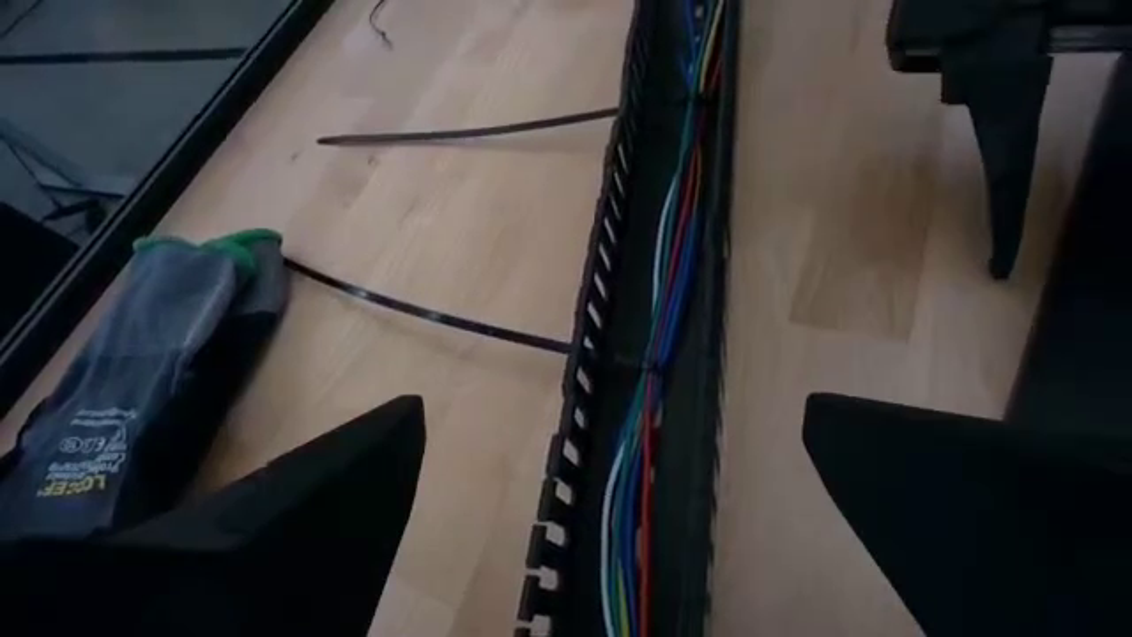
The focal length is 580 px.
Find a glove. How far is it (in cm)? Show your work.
Position in the image: (124, 390)
Endpoints: (79, 349), (215, 433)
Span in the image = sqrt((215 - 79)^2 + (433 - 349)^2) = 160 px
True span ≈ 8.2 cm
Distance = focal length * true span / span in the image = 580 * 8.2 / 160 = 29.7 cm
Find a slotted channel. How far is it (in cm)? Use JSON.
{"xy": [602, 356], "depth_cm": 23.4}
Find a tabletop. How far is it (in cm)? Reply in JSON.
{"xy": [444, 197], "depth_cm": 32.4}
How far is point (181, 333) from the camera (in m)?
0.28
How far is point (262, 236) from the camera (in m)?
0.32
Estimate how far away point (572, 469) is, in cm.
21.0
